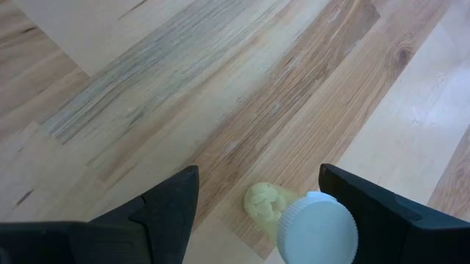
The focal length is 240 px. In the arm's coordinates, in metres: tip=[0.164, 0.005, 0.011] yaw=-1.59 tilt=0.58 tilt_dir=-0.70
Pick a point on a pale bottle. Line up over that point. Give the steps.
Pale bottle: pixel (319, 229)
Where the gripper would land: (239, 172)
Gap right in the picture ≈ -0.001 m
Gap up in the picture ≈ -0.013 m
Picture right, in the arm's axes = (cos(yaw), sin(yaw)) = (cos(-1.59), sin(-1.59)) = (-0.019, -1.000)
Picture up, in the arm's axes = (-sin(yaw), cos(yaw)) = (1.000, -0.019)
Move = gap right * picture right + gap up * picture up = -0.001 * (-0.019, -1.000) + (-0.013) * (1.000, -0.019) = (-0.013, 0.001) m
Target = tip + move = (0.164, 0.005) + (-0.013, 0.001) = (0.151, 0.006) m
Length of the move = sqrt((-0.013)^2 + 0.001^2) = 0.013 m
Already lined up (within 0.02 m)? 0.013 < 0.02, so yes
